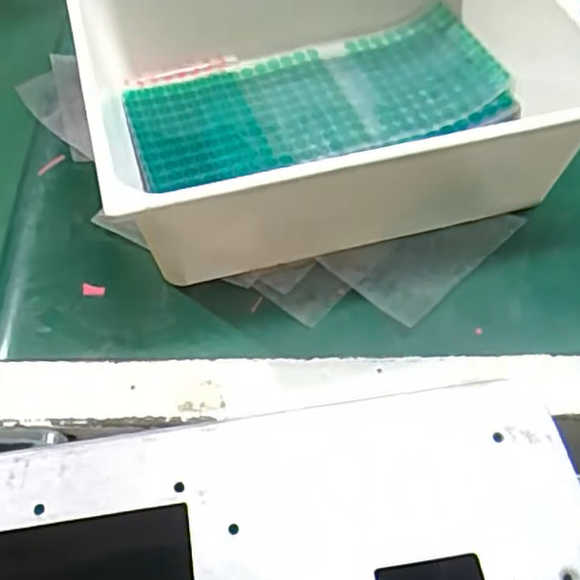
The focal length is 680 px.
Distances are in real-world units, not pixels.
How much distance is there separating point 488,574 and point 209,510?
0.116m

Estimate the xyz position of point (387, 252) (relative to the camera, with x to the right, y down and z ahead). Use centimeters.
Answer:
(7.4, -2.8, 52.4)

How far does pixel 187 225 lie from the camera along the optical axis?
16.57 inches

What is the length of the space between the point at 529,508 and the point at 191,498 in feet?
0.471

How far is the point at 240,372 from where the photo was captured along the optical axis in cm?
46.5

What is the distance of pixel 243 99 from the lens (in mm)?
590

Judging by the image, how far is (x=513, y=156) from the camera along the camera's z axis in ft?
1.496

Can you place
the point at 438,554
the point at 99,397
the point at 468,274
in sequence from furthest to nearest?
the point at 468,274 > the point at 99,397 > the point at 438,554

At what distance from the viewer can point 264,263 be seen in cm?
49.5

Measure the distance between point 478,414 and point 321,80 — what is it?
0.391 metres

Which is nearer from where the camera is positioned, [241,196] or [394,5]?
[241,196]

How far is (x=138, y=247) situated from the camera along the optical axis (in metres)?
0.528

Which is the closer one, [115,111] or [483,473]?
[483,473]

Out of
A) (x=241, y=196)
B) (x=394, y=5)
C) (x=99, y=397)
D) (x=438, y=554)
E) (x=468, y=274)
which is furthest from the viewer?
(x=394, y=5)

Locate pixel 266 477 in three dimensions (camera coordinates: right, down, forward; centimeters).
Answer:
(-1.0, 8.1, 29.4)

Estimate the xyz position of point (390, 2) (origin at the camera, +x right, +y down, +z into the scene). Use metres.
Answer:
(0.093, -0.267, 0.642)

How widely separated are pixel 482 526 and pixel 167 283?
299 mm

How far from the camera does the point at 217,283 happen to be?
0.506 metres

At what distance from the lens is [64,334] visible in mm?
476

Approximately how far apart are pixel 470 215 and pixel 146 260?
0.249 m

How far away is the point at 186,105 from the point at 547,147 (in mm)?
293

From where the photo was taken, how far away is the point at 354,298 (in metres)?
0.502

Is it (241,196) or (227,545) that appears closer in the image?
(227,545)
